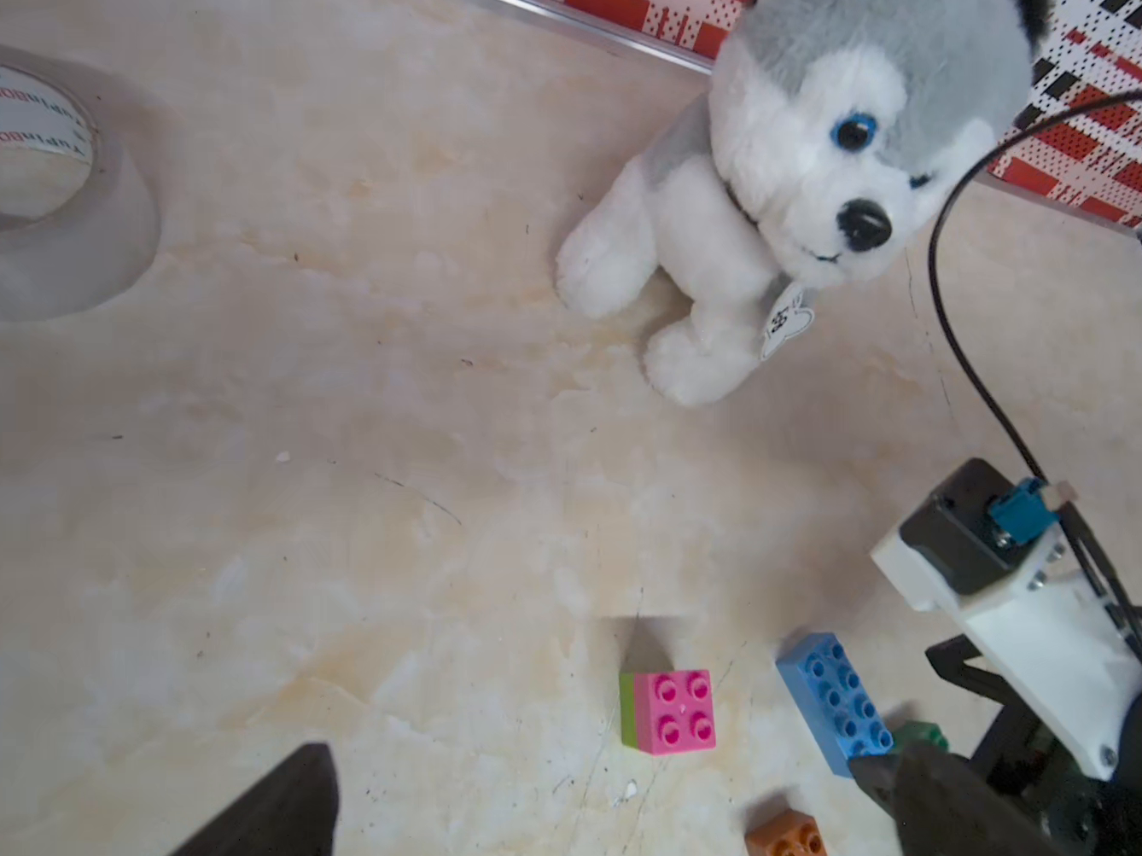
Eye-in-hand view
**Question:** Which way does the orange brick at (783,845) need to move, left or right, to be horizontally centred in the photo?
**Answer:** Left

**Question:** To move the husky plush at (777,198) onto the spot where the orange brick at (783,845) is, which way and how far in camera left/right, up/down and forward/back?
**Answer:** Right by 1.7 cm / down by 27.1 cm / forward by 4.8 cm

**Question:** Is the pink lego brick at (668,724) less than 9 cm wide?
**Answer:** Yes

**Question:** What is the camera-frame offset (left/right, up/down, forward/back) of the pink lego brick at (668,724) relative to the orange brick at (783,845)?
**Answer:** Left by 5.7 cm / up by 6.5 cm / back by 2.4 cm

